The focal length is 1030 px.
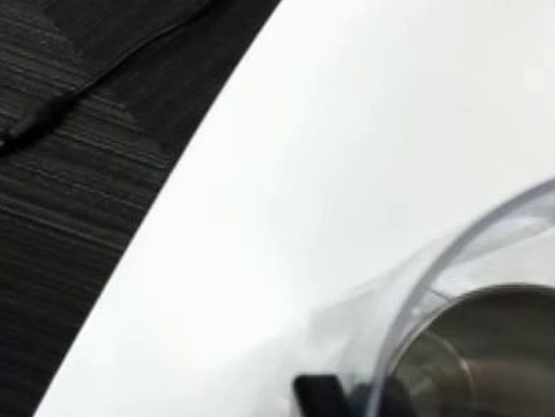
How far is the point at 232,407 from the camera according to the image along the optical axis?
35.3cm

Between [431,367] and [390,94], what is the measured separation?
174 mm

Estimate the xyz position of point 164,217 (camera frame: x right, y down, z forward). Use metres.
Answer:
(-0.040, 0.003, 0.364)

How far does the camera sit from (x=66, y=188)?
3.758 ft

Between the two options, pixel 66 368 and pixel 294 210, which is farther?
pixel 294 210

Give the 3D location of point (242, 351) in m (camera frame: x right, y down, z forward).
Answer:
(-0.012, 0.050, 0.358)

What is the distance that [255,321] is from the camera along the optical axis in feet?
1.183

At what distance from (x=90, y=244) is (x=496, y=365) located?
0.946m

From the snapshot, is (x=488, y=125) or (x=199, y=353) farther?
(x=488, y=125)

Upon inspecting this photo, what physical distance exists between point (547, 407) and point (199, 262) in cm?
16.7

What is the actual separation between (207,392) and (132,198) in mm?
816

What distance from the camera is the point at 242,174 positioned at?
0.371m

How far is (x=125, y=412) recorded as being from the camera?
0.347m

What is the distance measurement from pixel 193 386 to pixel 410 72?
13.9cm

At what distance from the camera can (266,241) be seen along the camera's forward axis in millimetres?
367

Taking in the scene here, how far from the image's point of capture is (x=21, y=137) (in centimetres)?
115.1

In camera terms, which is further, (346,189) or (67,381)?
(346,189)

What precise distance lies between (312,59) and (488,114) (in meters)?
0.067

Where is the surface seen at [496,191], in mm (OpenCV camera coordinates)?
(78, -5, 383)

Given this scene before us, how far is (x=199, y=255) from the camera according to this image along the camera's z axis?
36.3cm

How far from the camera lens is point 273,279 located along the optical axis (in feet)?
1.197
